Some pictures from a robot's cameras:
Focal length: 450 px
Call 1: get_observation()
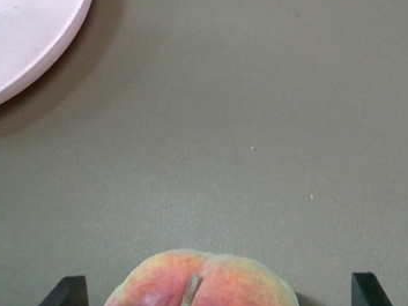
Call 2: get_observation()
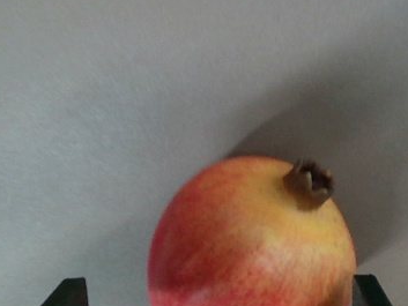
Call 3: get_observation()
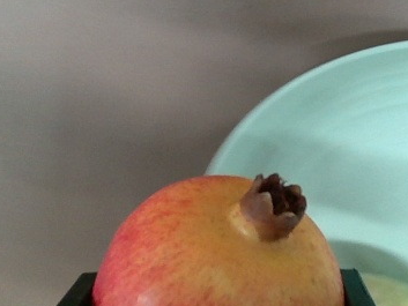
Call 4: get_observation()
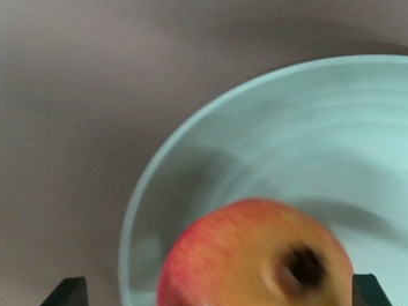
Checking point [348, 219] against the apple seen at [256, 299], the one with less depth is the apple seen at [256, 299].
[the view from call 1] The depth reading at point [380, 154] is 222 mm.
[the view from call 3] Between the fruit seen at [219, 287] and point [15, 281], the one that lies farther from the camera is point [15, 281].
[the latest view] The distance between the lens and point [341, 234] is 198 mm.
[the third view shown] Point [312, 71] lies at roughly 186 mm from the camera.
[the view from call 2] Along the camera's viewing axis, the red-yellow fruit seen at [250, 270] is 142 mm out.
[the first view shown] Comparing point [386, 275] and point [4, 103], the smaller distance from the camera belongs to point [386, 275].
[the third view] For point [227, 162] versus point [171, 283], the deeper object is point [227, 162].
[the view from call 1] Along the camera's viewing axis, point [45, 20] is 336 mm out.
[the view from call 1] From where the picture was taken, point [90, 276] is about 247 mm away.
